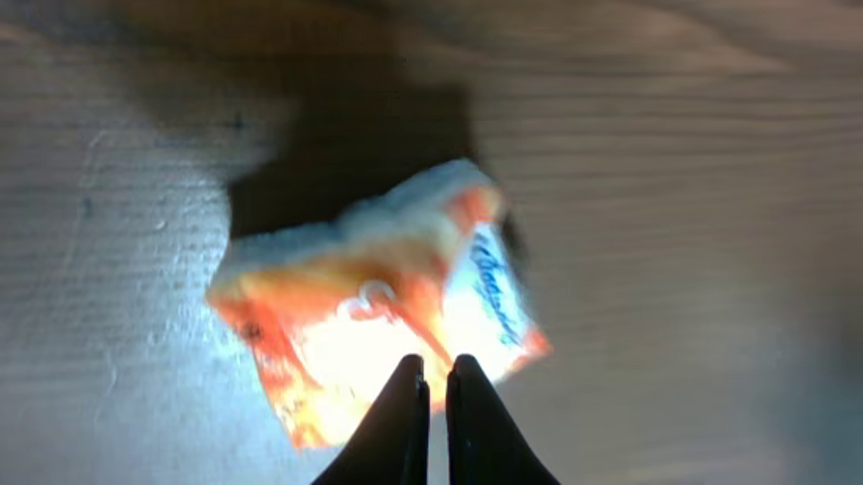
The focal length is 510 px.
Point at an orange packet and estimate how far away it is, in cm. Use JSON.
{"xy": [371, 288], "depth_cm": 10.5}
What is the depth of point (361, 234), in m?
0.109
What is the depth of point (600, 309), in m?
0.170
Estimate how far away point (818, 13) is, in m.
0.150
